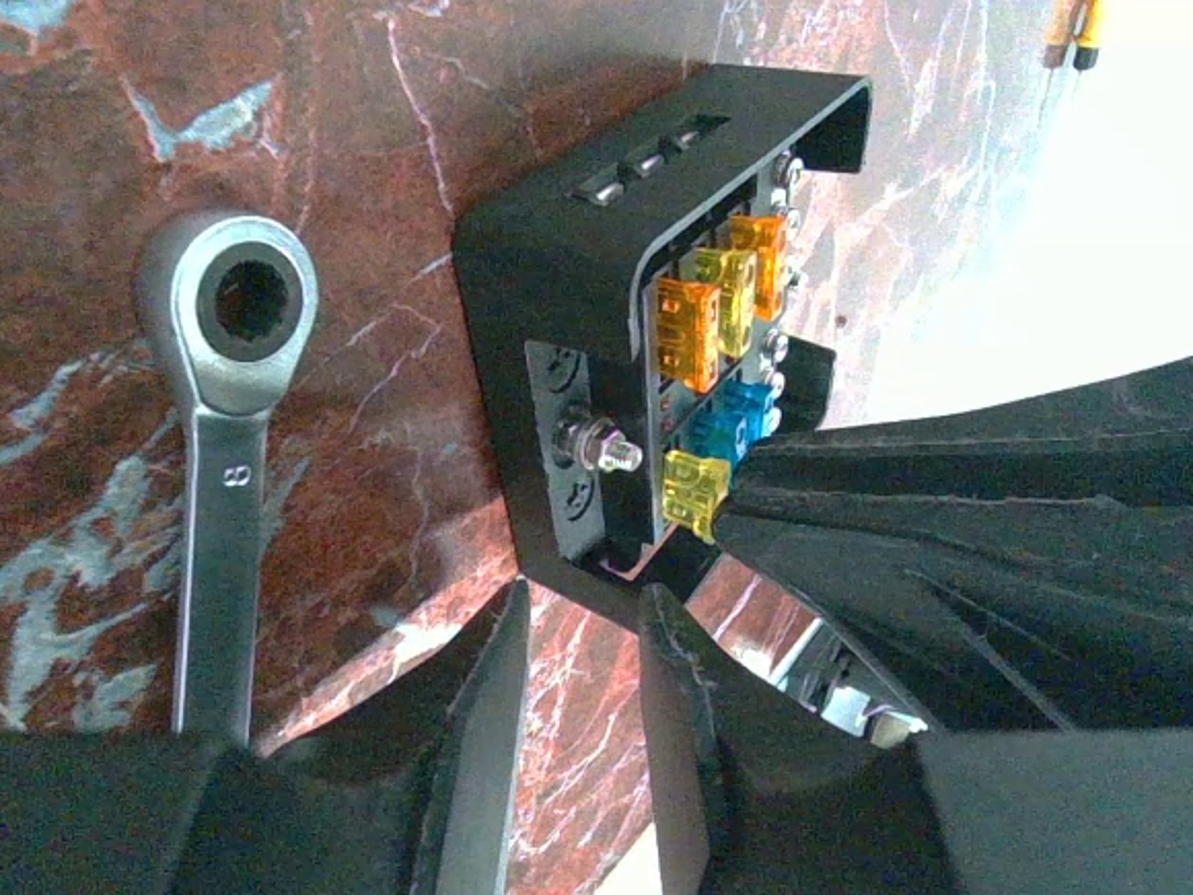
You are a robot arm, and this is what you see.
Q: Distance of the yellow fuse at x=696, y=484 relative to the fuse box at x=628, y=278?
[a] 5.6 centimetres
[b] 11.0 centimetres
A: [a] 5.6 centimetres
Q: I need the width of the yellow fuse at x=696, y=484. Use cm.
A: 1.1 centimetres
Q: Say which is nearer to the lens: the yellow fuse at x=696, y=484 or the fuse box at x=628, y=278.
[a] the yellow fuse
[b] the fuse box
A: [b] the fuse box
